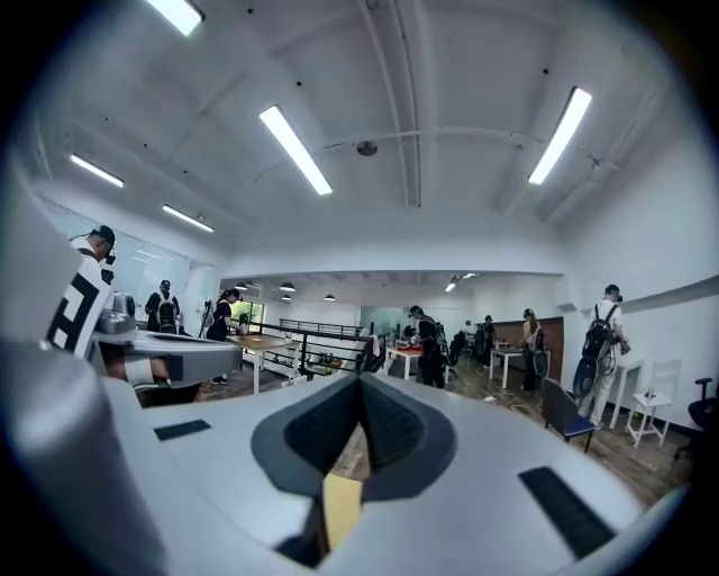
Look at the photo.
camera depth of pixel <324, 230> - 3.45 meters
pixel <365, 162> distance from lens - 2.31 meters
pixel <353, 207> behind pixel <509, 191> (depth) - 1.21 meters
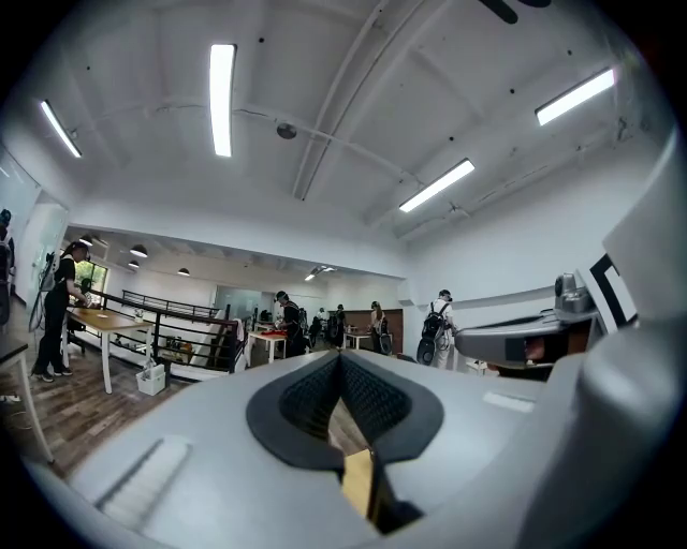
camera depth of pixel <200, 192> - 2.23 meters
pixel <262, 129> distance from lens - 1.78 meters
pixel <436, 237> behind pixel <320, 161> (depth) - 1.22 meters
